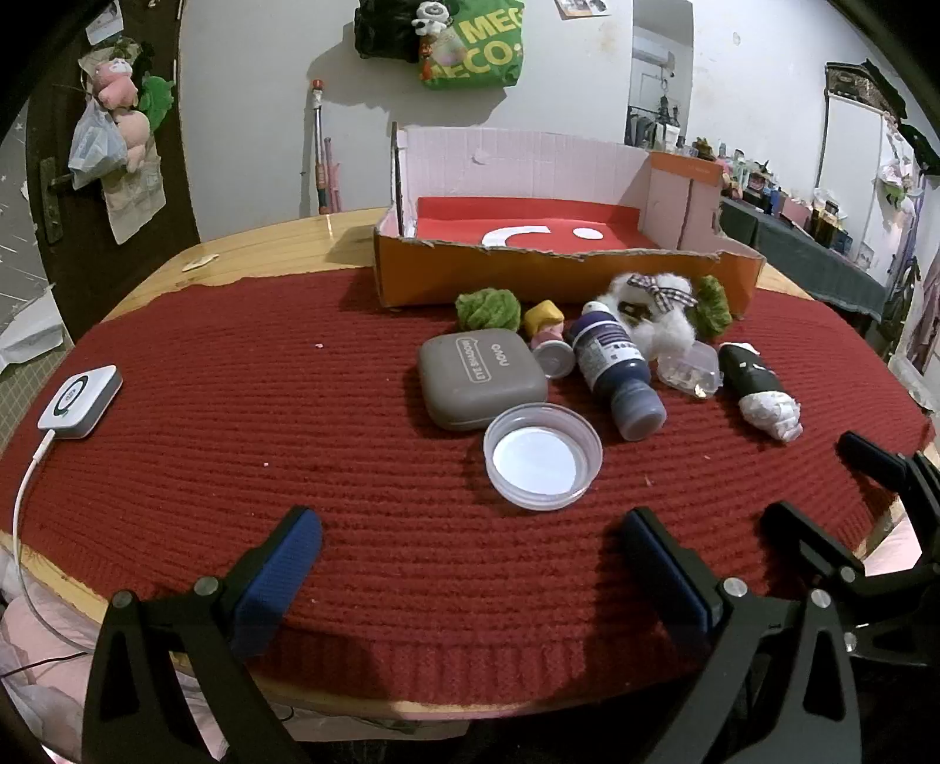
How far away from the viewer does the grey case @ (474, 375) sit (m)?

About 0.137 m.

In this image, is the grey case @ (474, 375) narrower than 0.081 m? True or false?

True.

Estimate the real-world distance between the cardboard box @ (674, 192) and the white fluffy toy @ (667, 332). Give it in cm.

About 26.1 cm.

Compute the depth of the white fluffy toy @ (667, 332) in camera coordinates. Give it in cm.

About 14.8 cm.

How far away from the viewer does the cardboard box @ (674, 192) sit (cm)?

About 28.2 cm.

